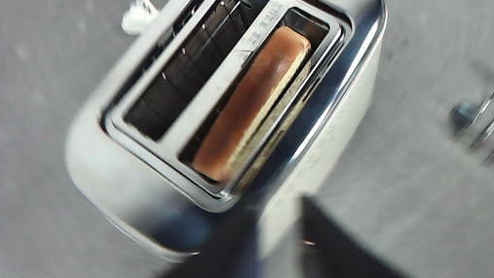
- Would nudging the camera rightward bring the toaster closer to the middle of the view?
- no
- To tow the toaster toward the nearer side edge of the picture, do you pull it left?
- yes
